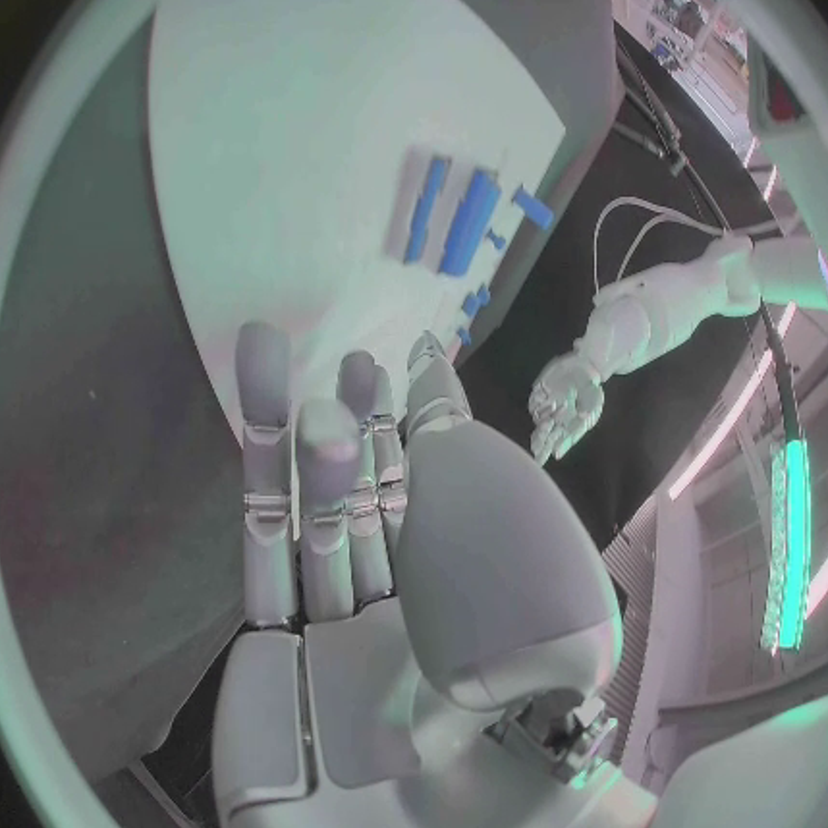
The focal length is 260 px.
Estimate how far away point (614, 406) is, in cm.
89.0
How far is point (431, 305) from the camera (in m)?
0.24
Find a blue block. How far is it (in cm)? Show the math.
Location: (468, 226)
Edges: (449, 275), (489, 174)
Size in the image = √((489 − 449)² + (275 − 174)²) = 109 px
Physical size ≈ 6.0 cm
Depth = focal length × physical size ÷ size in the image = 260 × 6.0 ÷ 109 = 14.3 cm
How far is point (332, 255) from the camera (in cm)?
10.4
